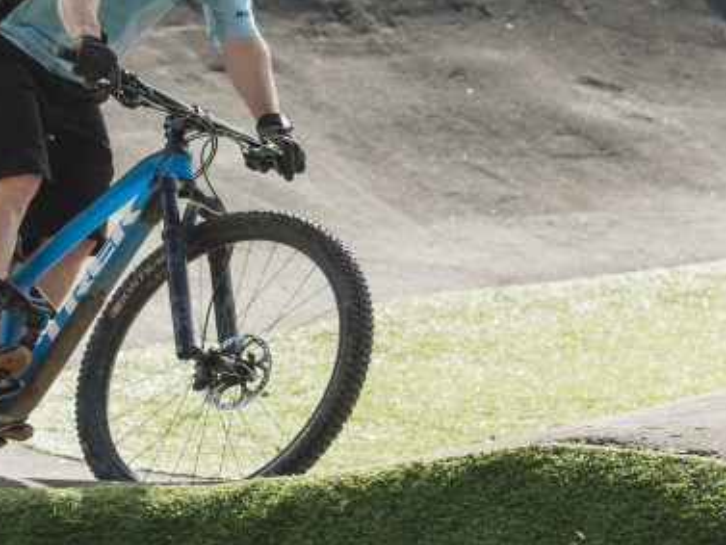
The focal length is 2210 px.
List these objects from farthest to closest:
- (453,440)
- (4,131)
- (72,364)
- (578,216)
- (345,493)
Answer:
1. (578,216)
2. (72,364)
3. (453,440)
4. (4,131)
5. (345,493)

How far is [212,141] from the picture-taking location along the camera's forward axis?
5.93 meters

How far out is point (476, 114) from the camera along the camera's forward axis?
36.4ft

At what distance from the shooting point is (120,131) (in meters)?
10.4

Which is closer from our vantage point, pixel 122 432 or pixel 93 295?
pixel 93 295

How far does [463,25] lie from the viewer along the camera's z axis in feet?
38.6

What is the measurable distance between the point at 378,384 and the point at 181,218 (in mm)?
2122

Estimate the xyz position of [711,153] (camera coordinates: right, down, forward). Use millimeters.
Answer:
(1722, -595, 11067)

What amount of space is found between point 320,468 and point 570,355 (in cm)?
192

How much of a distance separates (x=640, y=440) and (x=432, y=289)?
4.38m

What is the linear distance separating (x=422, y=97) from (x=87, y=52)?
19.4 ft

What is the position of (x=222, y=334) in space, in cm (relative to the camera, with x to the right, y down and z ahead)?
(-36, 16, 570)

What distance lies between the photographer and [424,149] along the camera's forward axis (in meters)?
10.8

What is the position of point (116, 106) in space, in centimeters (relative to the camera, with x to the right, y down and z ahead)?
(-120, -81, 1072)

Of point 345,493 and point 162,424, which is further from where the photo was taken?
point 162,424

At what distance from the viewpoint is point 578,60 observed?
11615 millimetres

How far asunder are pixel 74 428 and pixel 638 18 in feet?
17.8

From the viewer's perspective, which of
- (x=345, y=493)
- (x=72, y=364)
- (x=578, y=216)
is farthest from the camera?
(x=578, y=216)

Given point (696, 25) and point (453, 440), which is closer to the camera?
point (453, 440)

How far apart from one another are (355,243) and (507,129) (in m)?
1.52

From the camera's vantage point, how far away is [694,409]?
5203 mm

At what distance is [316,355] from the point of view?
19.1 feet

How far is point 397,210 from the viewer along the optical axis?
10260 millimetres
